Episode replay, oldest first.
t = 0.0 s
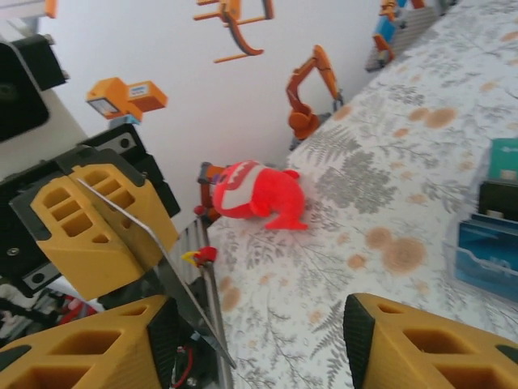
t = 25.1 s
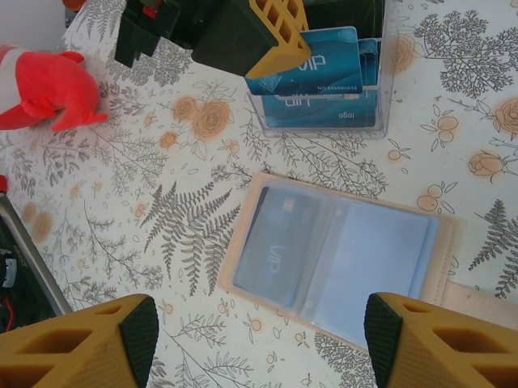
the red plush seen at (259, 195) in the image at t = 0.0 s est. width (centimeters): 8.8
